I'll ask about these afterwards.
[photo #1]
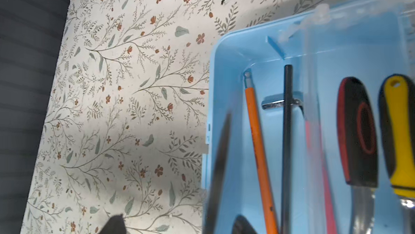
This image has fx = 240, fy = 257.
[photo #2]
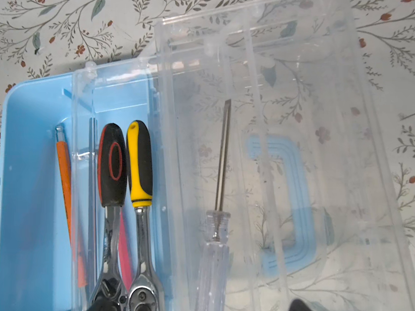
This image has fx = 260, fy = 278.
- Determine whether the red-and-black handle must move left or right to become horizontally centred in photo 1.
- Left
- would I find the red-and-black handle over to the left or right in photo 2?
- Left
